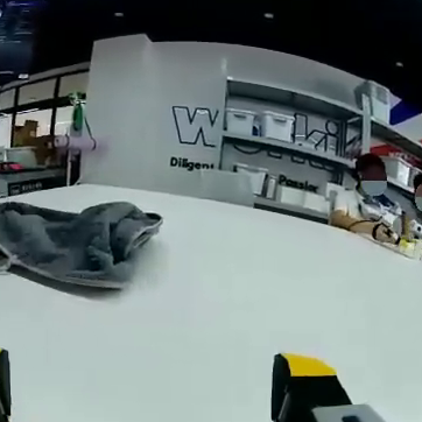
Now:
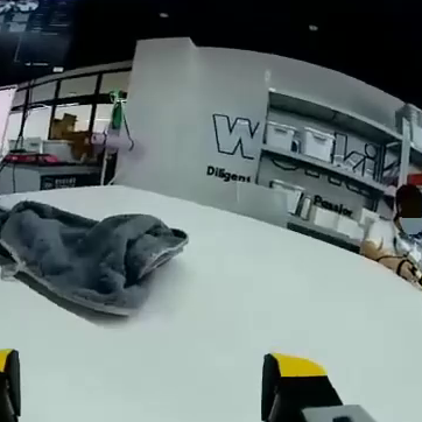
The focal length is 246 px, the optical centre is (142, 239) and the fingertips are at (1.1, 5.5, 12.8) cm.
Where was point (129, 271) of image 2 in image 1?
[115, 250]
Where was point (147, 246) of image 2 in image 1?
[128, 228]
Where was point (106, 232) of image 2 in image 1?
[87, 221]
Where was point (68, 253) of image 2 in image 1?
[54, 243]
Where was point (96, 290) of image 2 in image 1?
[87, 270]
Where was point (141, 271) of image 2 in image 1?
[126, 249]
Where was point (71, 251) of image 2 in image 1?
[57, 242]
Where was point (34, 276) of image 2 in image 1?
[27, 266]
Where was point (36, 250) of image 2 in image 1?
[25, 243]
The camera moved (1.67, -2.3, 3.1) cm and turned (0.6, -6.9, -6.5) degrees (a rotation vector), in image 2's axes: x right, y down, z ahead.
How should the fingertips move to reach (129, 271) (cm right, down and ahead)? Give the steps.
Same point in image 1: (115, 250)
Lens distortion: small
With the camera's turn undone = (115, 250) rotated by (-0.6, 6.9, 6.5) degrees = (143, 251)
Disparity in y = 251 − 271 = -20 px
Pixels from centre = 251 − 239 = 12 px
Depth = (focal length × move down − pixels from centre × move ahead) ÷ disparity = (246 × (-2.3) − 12 × 3.1) ÷ (-20) = (-565.8 − 37.2) ÷ (-20) = -603 ÷ (-20) = 30.1 cm
Right of the camera = (x − centre x) × depth ÷ focal length = (129 − 142) × 30.1 ÷ 246 = -1.6 cm
Down from the camera = (y − centre y) × depth ÷ focal length = (271 − 239) × 30.1 ÷ 246 = 3.9 cm
From the fingertips = (right, down, depth) − fingertips = (-1.6, 3.9, 30.1) − (1.1, 5.5, 12.8) = (-2.7, -1.6, 17.3) cm
Is that point where the fingertips would close? no
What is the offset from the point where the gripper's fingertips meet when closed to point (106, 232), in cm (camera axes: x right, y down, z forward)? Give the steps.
Same point in image 1: (87, 221)
Lens distortion: too large to triangulate
Depth by eye ≈ 36.2 cm
Right of the camera = (x − centre x) × depth ÷ focal length = (106 − 142) × 36.2 ÷ 246 = -5.3 cm
Down from the camera = (y − centre y) × depth ÷ focal length = (232 − 239) × 36.2 ÷ 246 = -1.0 cm
From the fingertips = (right, down, depth) − fingertips = (-5.3, -1.0, 36.2) − (1.1, 5.5, 12.8) = (-6.4, -6.5, 23.4) cm
Is that point where the fingertips would close? no
